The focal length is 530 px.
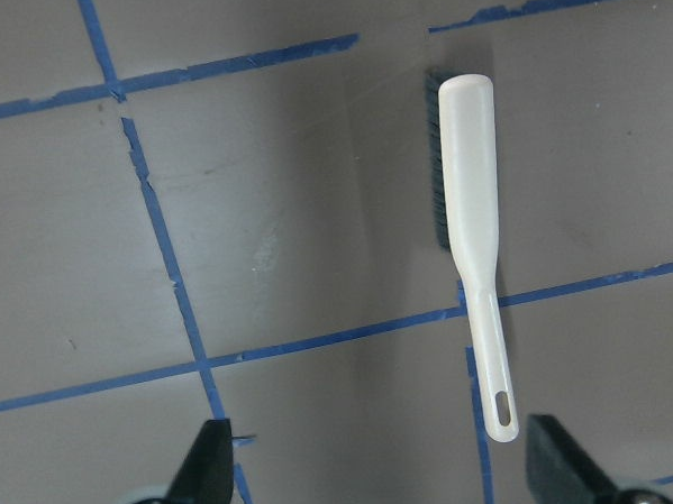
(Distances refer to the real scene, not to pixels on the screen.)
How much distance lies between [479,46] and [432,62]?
0.037m

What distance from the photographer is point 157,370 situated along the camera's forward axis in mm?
466

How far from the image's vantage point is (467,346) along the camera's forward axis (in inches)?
18.80

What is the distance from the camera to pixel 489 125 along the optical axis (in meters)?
0.361

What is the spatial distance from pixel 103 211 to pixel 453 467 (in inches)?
15.95

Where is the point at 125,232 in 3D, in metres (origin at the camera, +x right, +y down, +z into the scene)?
(-0.168, -0.015, 0.419)

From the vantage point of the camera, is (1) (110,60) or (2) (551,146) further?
(2) (551,146)

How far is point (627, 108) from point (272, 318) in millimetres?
337

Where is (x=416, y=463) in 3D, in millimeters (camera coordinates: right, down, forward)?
(79, 209, 522)

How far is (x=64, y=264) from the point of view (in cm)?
42.5

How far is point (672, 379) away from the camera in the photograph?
513mm

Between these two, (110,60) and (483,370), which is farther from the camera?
(483,370)

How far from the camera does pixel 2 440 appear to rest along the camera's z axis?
0.478m

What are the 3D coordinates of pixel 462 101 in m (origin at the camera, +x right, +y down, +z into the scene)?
(0.084, -0.100, 0.348)

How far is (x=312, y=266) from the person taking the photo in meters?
0.443

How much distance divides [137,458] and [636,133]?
524 millimetres

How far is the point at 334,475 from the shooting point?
1.713ft

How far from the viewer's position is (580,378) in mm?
505

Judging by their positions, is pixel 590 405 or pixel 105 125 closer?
pixel 105 125

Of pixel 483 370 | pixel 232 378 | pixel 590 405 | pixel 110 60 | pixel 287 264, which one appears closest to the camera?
pixel 110 60

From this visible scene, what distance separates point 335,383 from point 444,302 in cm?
12.4

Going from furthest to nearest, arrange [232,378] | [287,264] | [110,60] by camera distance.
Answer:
1. [232,378]
2. [287,264]
3. [110,60]

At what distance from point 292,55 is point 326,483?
40.1 cm
